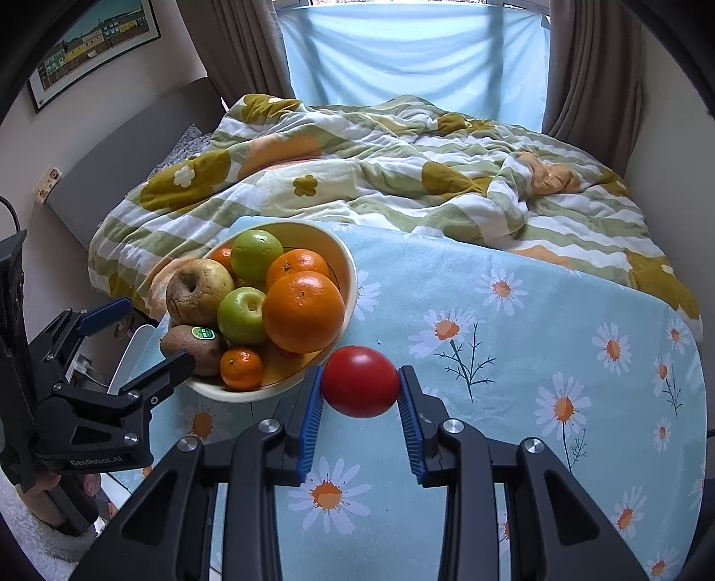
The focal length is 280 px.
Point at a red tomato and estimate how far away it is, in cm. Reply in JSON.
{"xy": [360, 381], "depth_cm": 10.5}
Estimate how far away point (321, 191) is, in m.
0.652
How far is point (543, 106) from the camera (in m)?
0.841
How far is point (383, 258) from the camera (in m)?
0.286
